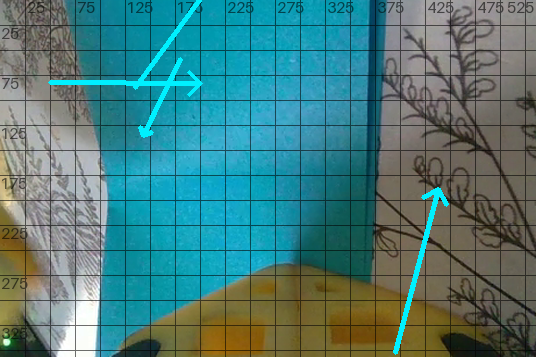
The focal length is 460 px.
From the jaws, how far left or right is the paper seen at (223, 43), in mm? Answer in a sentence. Lining my fingers up with the paper seen at (223, 43) takes a sideways move of 14 mm to the left.
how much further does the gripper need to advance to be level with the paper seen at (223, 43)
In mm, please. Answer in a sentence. Projected onto the approach axis, the distance from the fingertips to the paper seen at (223, 43) comes to 7 mm.
